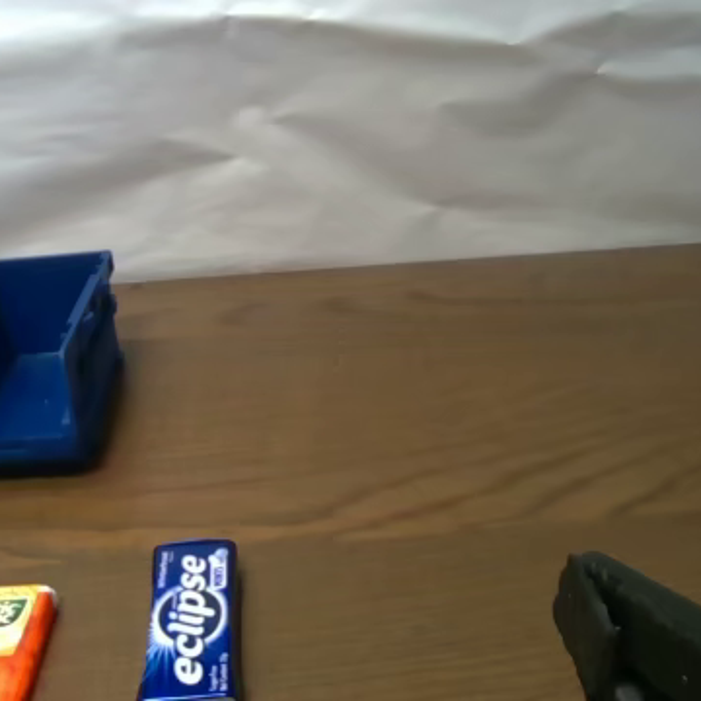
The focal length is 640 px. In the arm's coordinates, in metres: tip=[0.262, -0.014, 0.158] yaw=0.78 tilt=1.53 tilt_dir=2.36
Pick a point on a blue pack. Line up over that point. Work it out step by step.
Blue pack: at (195, 612)
Where the gripper would land: below the image
Error right in the image ≈ -0.042 m
Error up in the image ≈ 0.102 m
Image right, in the arm's axes = (cos(yaw), sin(yaw)) = (cos(0.78), sin(0.78)) = (0.711, 0.703)
Image up, in the arm's axes = (-sin(yaw), cos(yaw)) = (-0.703, 0.711)
Move = error right * image right + error up * image up = -0.042 * (0.711, 0.703) + 0.102 * (-0.703, 0.711) = (-0.102, 0.043) m
New position = tip + move = (0.262, -0.014) + (-0.102, 0.043) = (0.160, 0.029) m
Distance to move = sqrt((-0.102)^2 + 0.043^2) = 0.111 m
Lined up already (within 0.02 m)? 0.111 >= 0.02, so no
